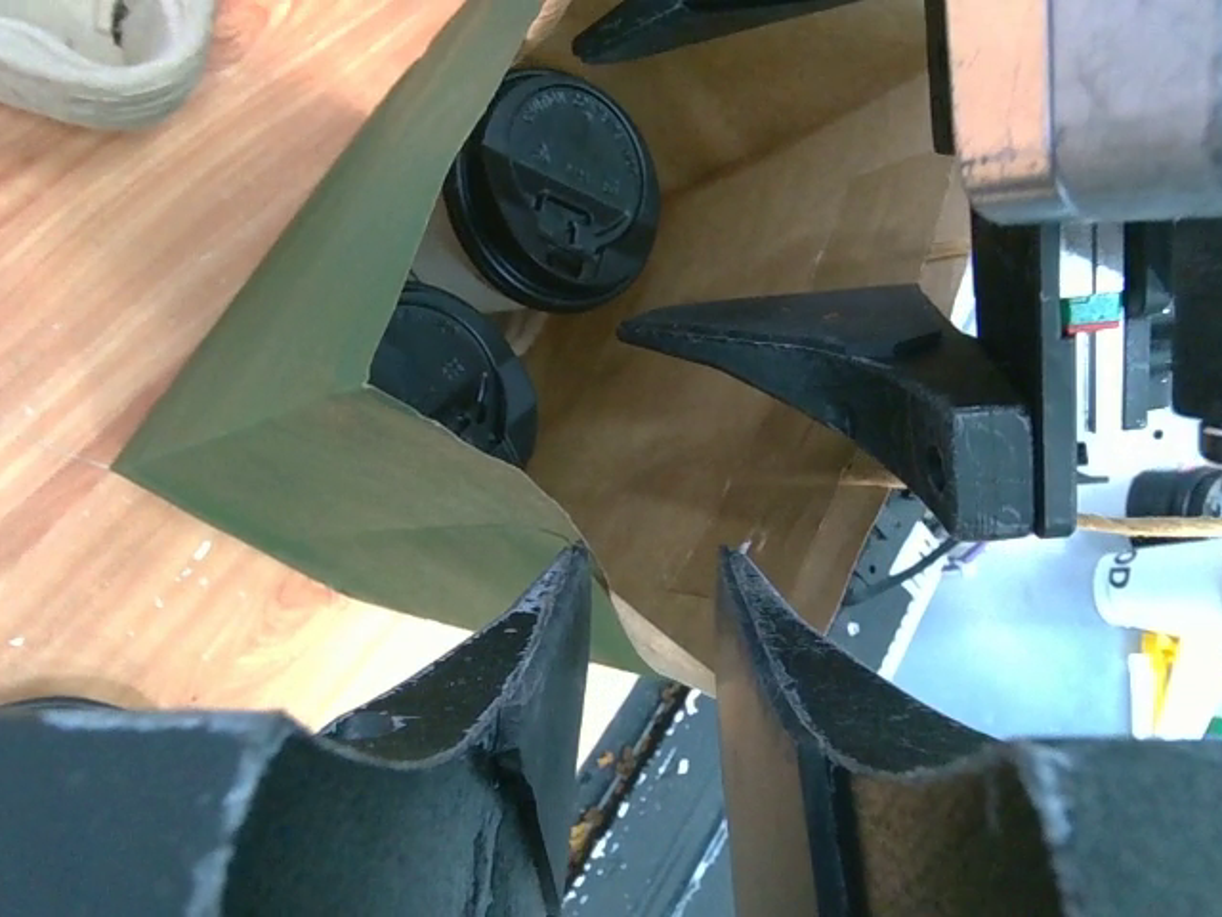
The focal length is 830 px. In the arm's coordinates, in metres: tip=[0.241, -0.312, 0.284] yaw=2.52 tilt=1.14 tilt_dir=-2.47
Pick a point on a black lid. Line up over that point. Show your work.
Black lid: at (552, 199)
Going straight down, the gripper lands at: (350, 587)
Gap right in the picture ≈ 0.033 m
Gap up in the picture ≈ 0.137 m
Picture right, in the arm's axes = (cos(yaw), sin(yaw)) = (cos(2.52), sin(2.52)) = (-0.813, 0.582)
Picture up, in the arm's axes = (-sin(yaw), cos(yaw)) = (-0.582, -0.813)
Move = gap right × picture right + gap up × picture up = 0.033 × (-0.813, 0.582) + 0.137 × (-0.582, -0.813) = (-0.107, -0.092) m
New position = tip + move = (0.241, -0.312) + (-0.107, -0.092) = (0.134, -0.404) m
Distance to move = √((-0.107)² + (-0.092)²) = 0.141 m
Already lined up (within 0.02 m)? 0.141 ≥ 0.02, so no
